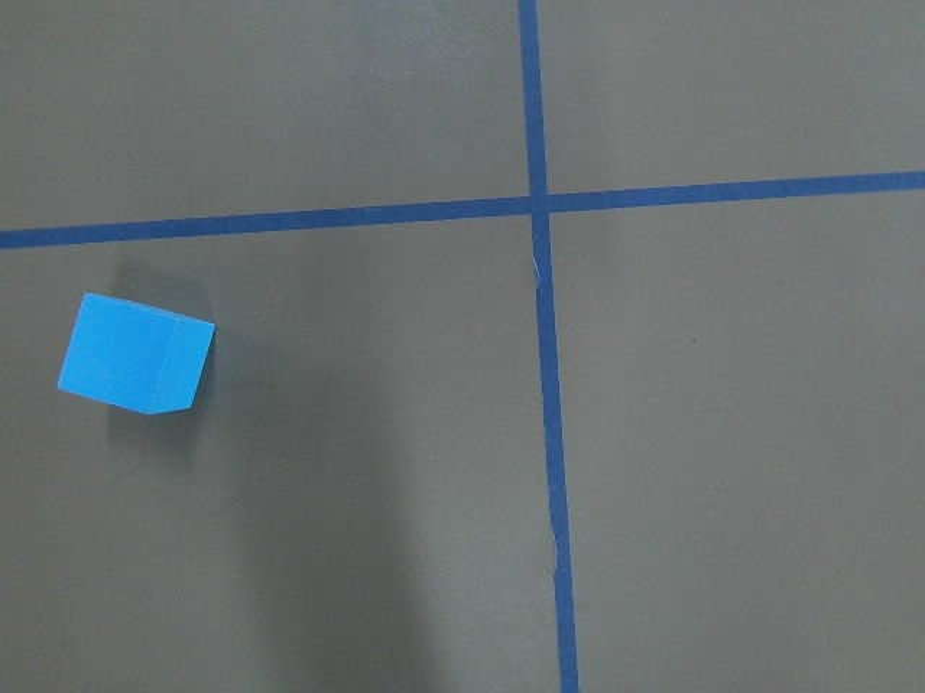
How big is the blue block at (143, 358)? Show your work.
True size ≈ 6.5 cm
Endpoints: (72, 338), (200, 374)
Size in the image = sqrt((200 - 72)^2 + (374 - 338)^2) = 133 px
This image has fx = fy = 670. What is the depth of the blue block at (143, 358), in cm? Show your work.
Distance = focal length * true size / size in the image = 670 * 6.5 / 133 = 32.7 cm
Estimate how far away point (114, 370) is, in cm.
32.4
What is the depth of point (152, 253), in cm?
37.7
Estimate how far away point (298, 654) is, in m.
0.374
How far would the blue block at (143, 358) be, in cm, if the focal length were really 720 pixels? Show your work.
Distance = focal length * true size / size in the image = 720 * 6.5 / 133 = 35.2 cm
